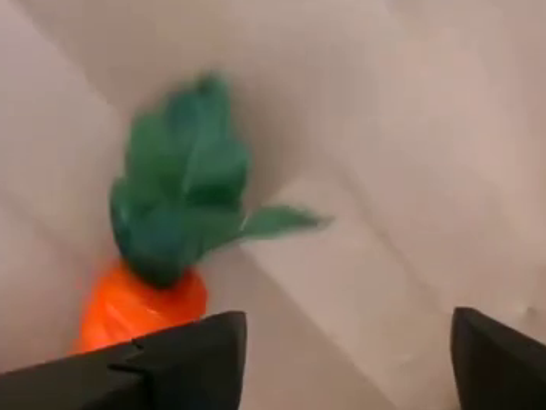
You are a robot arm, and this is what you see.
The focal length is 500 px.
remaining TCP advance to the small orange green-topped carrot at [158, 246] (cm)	5.9
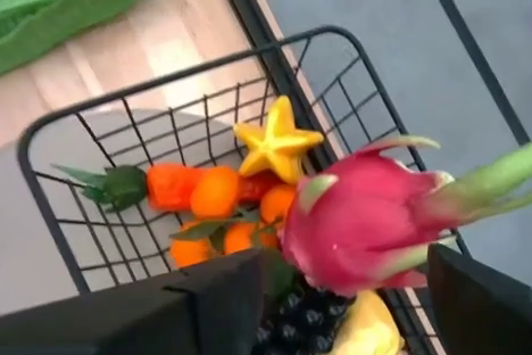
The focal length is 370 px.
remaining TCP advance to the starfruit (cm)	15.3
